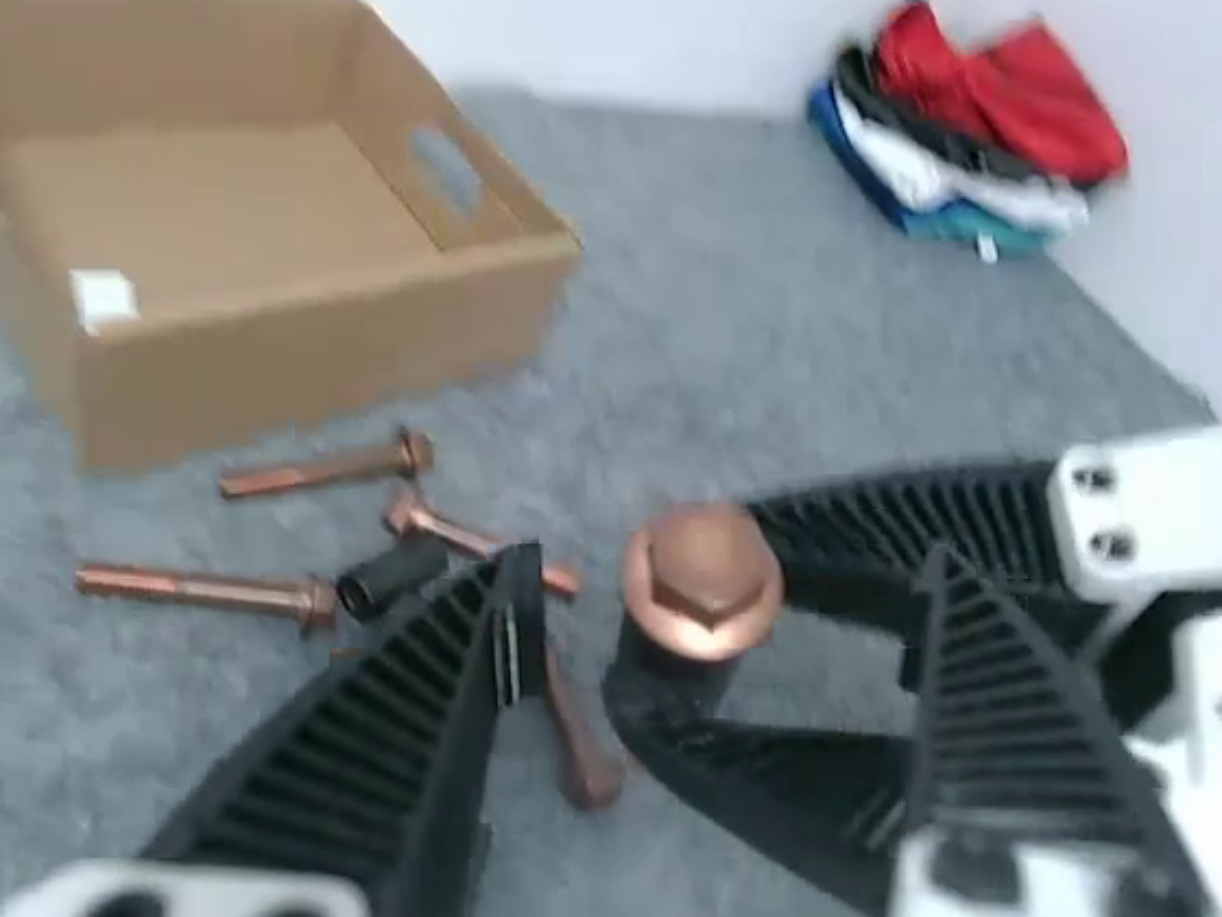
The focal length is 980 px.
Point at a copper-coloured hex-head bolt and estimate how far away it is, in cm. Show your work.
Position in the image: (300, 599)
Edges: (78, 587), (337, 606)
Span in the image = sqrt((337 - 78)^2 + (606 - 587)^2) = 260 px
Physical span ≈ 7.5 cm
Depth = focal length * physical span / span in the image = 980 * 7.5 / 260 = 28.3 cm
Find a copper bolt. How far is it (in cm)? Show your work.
Position in the image: (406, 453)
Edges: (235, 497), (431, 445)
Span in the image = sqrt((431 - 235)^2 + (497 - 445)^2) = 203 px
Physical span ≈ 7.0 cm
Depth = focal length * physical span / span in the image = 980 * 7.0 / 203 = 33.8 cm
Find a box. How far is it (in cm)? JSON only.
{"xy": [243, 228], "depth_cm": 42.7}
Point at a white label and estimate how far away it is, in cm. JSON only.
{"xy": [101, 293], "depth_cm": 37.1}
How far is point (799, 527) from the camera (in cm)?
15.3
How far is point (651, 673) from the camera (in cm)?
13.5
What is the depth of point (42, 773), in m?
0.260
